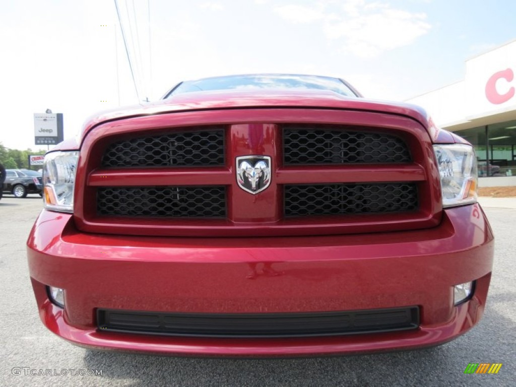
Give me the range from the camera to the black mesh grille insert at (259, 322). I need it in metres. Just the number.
1.83
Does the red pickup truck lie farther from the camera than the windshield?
No.
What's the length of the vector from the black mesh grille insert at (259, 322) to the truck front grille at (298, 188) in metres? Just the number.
0.59
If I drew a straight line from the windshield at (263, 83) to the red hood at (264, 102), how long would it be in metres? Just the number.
1.87
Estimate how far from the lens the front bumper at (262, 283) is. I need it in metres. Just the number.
1.77
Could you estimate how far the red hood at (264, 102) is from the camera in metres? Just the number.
1.93
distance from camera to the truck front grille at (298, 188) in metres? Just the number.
2.02
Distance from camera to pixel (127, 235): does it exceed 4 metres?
No.
